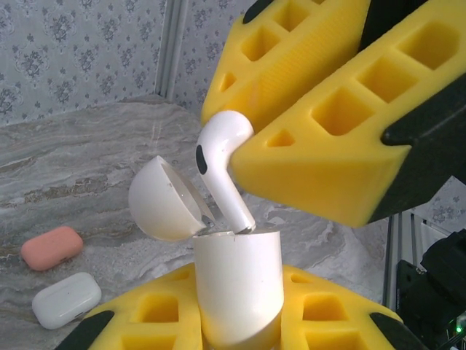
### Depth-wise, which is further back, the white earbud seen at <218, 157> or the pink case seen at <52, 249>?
The pink case

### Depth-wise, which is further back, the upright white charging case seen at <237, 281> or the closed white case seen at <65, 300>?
The closed white case

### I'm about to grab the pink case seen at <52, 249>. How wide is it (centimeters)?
4.1cm

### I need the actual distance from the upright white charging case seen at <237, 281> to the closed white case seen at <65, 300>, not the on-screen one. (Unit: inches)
12.1in

